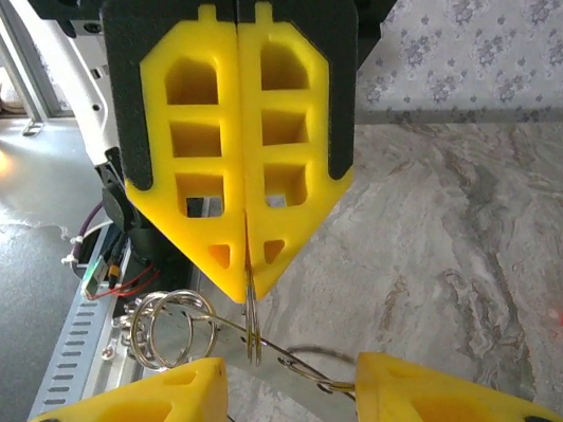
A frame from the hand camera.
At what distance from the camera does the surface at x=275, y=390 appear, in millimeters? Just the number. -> 358
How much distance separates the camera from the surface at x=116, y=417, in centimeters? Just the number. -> 7.0
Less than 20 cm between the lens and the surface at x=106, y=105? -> Nope.
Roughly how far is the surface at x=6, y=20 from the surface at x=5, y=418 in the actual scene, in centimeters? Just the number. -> 52.6
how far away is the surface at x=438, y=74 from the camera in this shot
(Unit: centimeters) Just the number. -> 67.4
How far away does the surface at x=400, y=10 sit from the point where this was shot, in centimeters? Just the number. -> 60.2
